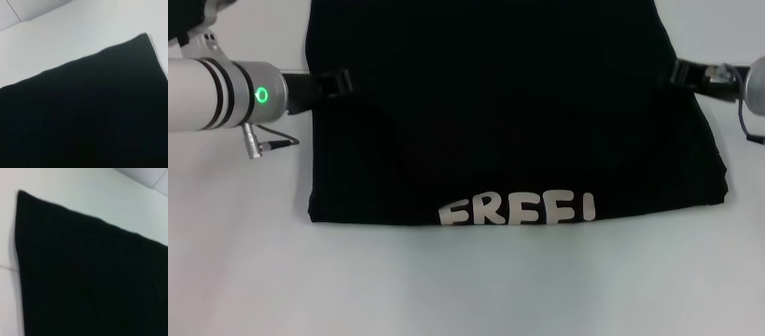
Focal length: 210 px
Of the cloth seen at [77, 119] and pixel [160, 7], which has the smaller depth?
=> The cloth seen at [77, 119] is nearer.
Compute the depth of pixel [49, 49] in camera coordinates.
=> I'd say 57 centimeters.
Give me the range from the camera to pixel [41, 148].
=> That's 34 centimeters.
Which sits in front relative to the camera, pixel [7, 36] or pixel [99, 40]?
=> Pixel [99, 40] is closer to the camera.
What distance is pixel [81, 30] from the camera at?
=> Maybe 57 centimeters.
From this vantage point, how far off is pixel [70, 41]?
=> Depth: 56 centimeters.
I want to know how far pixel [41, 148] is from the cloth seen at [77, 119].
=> 7 centimeters
